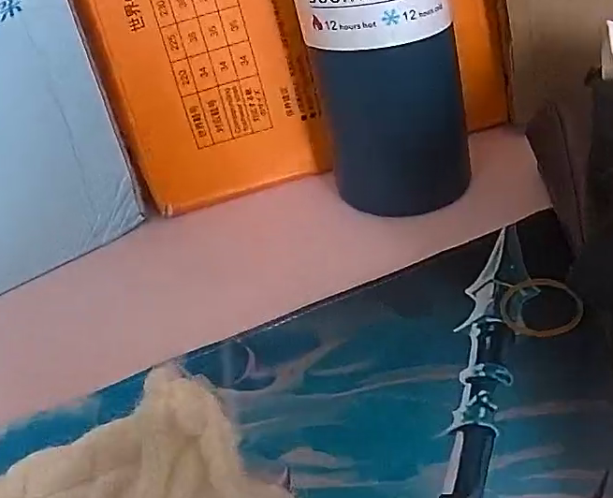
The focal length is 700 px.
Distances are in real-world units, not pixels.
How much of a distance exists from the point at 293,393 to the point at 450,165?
0.448 feet

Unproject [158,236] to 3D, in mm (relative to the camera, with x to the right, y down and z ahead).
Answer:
(-73, -7, 343)

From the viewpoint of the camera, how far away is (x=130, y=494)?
0.502 ft

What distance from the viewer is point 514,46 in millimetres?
330

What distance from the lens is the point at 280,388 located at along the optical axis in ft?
0.755

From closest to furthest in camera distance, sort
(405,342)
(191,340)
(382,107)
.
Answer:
1. (405,342)
2. (191,340)
3. (382,107)

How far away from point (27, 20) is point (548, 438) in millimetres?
266

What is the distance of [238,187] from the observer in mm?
356

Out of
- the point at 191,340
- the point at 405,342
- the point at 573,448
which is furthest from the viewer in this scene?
the point at 191,340

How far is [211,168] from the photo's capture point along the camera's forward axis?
348 mm

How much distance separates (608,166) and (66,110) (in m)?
0.234

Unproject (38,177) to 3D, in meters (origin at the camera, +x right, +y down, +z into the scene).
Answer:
(-0.126, -0.036, 0.315)

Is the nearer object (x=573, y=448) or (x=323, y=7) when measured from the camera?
(x=573, y=448)

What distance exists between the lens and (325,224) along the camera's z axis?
320 mm

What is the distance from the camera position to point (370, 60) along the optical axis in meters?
0.278

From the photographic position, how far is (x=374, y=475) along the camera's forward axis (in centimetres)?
19.0

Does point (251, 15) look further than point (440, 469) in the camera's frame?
Yes

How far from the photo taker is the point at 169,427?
151mm

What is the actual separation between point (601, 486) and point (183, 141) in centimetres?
24.8

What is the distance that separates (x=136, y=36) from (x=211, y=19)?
3.6 centimetres

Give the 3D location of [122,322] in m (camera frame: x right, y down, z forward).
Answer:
(-0.077, 0.030, 0.284)

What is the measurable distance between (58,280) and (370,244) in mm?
151

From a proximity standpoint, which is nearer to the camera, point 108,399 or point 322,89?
point 108,399
